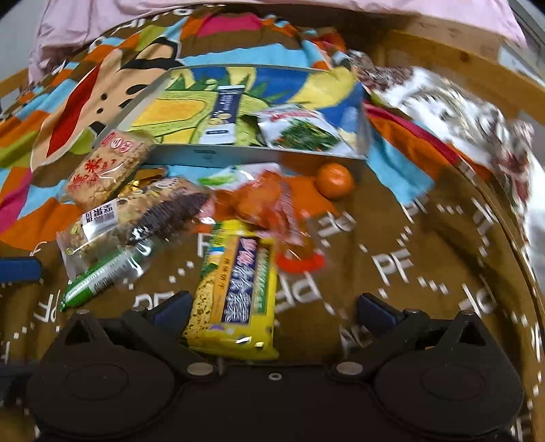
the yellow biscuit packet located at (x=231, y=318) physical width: 2 in
